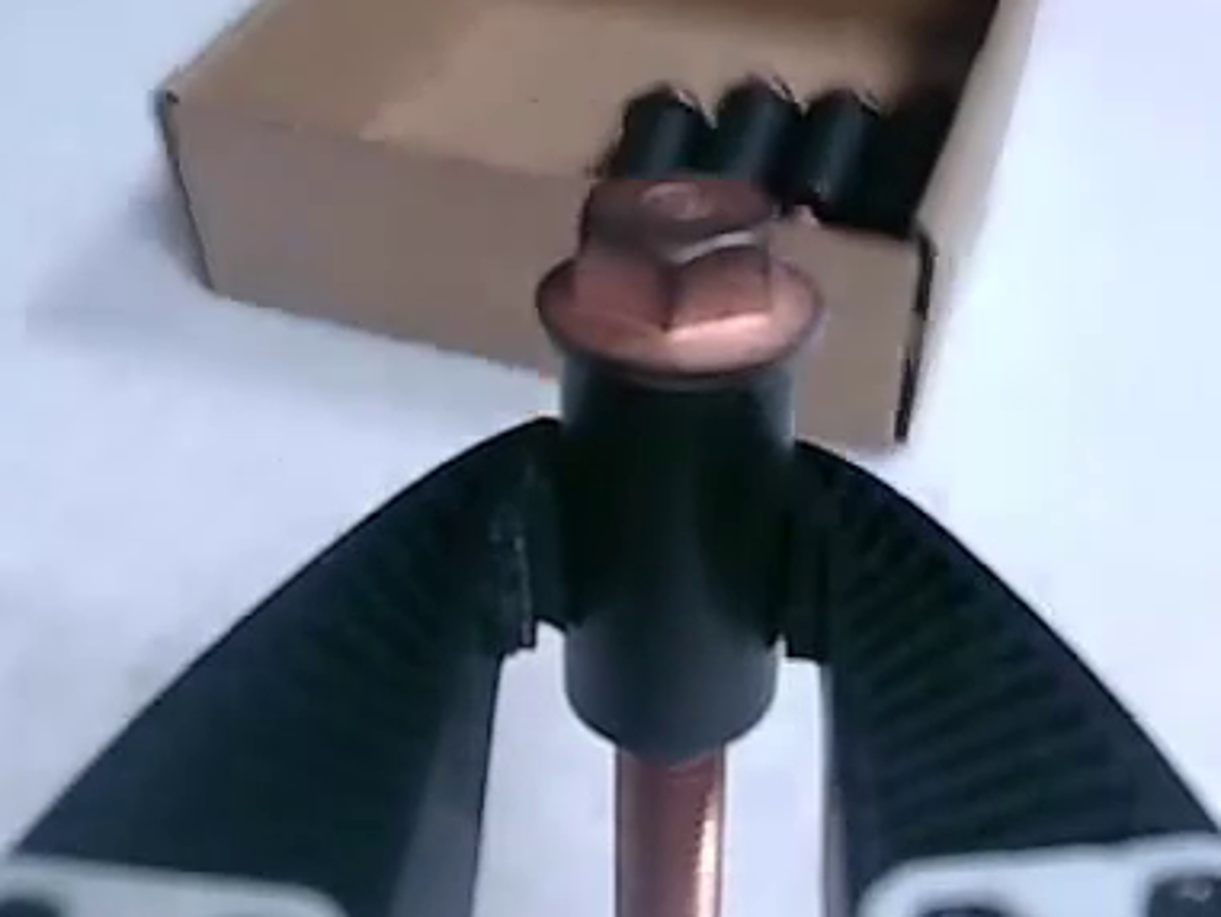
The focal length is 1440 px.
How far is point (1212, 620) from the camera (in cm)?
26.1
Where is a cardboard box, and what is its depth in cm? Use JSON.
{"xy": [424, 216], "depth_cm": 28.7}
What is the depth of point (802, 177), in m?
0.342
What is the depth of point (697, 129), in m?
0.360
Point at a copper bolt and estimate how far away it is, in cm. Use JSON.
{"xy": [668, 803], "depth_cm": 14.1}
